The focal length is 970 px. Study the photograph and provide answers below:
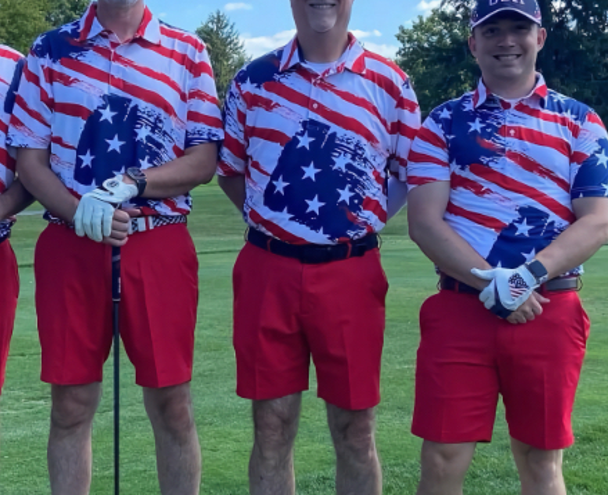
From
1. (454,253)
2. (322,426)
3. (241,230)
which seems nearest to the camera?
(454,253)

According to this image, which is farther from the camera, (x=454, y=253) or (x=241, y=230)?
(x=241, y=230)

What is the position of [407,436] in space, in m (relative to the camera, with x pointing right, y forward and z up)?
(0.52, 4.97, -0.95)

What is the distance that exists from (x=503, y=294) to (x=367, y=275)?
0.52 meters

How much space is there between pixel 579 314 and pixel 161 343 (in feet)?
4.31

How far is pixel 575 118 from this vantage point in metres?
3.01

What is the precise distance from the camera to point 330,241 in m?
3.13

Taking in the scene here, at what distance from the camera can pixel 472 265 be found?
2.90 meters

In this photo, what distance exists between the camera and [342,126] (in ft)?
10.3

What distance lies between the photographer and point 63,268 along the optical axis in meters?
3.16

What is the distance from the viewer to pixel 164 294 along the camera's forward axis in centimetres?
320

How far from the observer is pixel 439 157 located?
2989 millimetres

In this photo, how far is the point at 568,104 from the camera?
3004 millimetres

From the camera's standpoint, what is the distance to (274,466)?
3244 millimetres

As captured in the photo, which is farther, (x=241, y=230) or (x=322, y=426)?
(x=241, y=230)

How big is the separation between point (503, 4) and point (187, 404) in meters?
1.63

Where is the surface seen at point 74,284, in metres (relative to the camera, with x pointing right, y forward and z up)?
(-0.76, 3.17, -0.12)

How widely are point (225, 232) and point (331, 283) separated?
18760 millimetres

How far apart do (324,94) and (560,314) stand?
99 centimetres

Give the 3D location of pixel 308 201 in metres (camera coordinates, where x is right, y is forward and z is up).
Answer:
(0.01, 3.12, 0.15)

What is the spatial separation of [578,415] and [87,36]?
11.3ft

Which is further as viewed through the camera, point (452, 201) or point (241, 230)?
point (241, 230)

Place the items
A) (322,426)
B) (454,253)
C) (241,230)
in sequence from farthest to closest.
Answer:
(241,230) → (322,426) → (454,253)
